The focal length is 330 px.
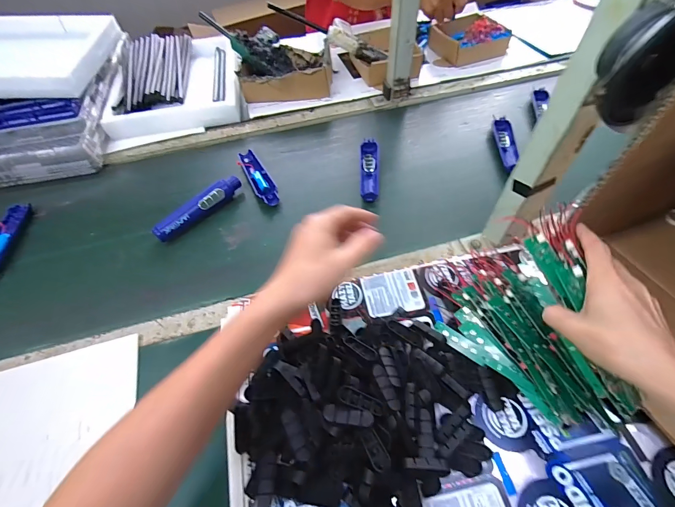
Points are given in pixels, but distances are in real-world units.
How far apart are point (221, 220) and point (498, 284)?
455mm

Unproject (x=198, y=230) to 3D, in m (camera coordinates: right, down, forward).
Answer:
(-0.241, -0.040, 0.578)

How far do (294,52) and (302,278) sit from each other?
797mm

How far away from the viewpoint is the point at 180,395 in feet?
0.82

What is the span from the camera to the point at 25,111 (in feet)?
2.29

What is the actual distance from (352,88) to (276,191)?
1.263 ft

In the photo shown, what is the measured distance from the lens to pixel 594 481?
0.34 meters

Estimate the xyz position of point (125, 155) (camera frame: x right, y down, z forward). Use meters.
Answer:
(-0.457, -0.210, 0.717)

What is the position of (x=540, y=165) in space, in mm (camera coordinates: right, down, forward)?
(243, -105, 398)

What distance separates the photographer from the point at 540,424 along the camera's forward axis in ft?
1.23

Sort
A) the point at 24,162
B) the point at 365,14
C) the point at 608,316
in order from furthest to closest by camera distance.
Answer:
the point at 365,14
the point at 24,162
the point at 608,316

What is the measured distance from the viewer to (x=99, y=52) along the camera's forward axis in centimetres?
79.8

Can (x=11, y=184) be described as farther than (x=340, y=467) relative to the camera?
Yes

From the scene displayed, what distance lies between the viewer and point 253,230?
0.59m

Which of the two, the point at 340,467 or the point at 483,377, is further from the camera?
the point at 483,377

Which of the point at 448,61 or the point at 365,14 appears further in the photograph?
the point at 365,14

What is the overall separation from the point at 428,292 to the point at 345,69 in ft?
2.26

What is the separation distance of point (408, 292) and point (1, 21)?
1146 millimetres

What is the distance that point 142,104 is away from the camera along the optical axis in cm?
75.4

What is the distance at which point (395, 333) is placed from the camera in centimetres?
41.8

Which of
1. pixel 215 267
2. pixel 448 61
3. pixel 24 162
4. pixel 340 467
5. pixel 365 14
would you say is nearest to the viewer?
pixel 340 467

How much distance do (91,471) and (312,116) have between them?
2.396 feet

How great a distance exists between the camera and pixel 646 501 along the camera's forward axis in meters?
0.33
